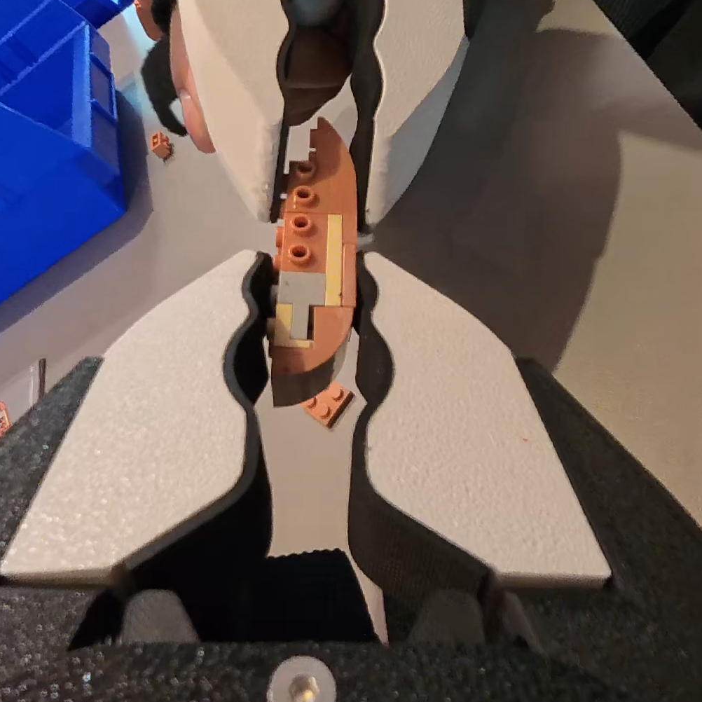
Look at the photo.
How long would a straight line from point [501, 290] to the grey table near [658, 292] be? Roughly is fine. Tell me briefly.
Just about 5 cm.
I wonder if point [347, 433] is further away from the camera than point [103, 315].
No.
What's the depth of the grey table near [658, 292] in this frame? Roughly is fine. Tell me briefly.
It's 18 cm away.
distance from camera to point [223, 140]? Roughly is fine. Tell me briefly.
It's 12 cm away.
